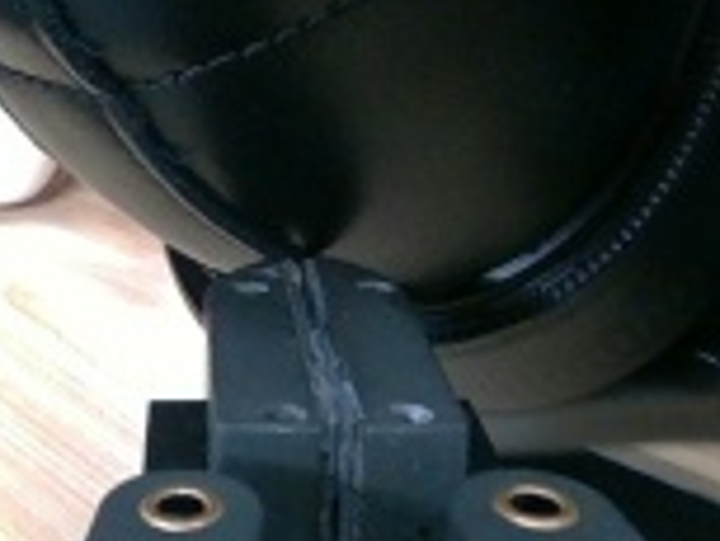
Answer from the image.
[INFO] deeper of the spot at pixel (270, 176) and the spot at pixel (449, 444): The spot at pixel (270, 176)
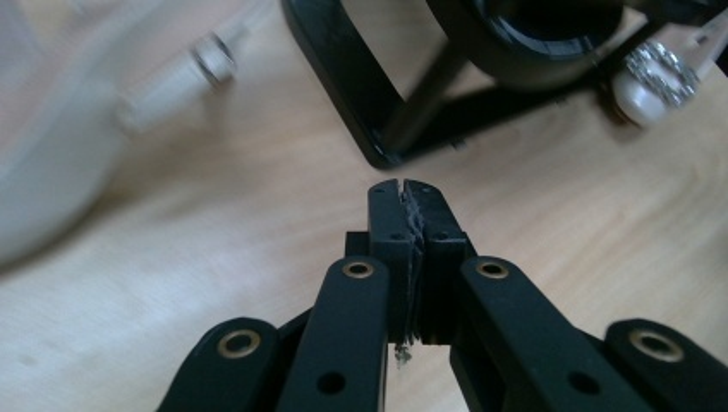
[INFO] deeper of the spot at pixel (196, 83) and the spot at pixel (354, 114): The spot at pixel (354, 114)
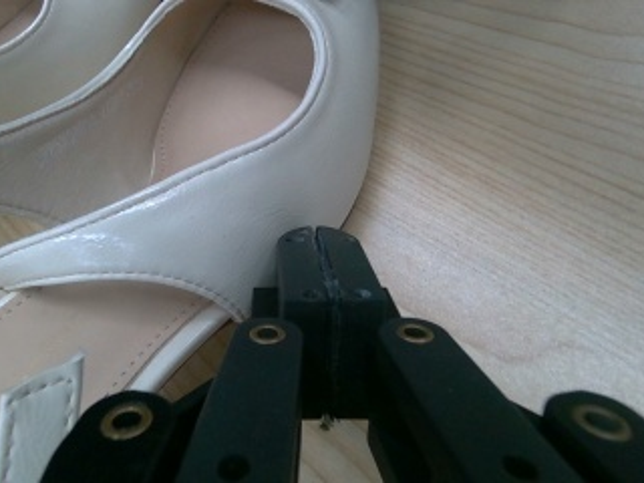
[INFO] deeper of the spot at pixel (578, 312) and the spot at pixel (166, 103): The spot at pixel (166, 103)
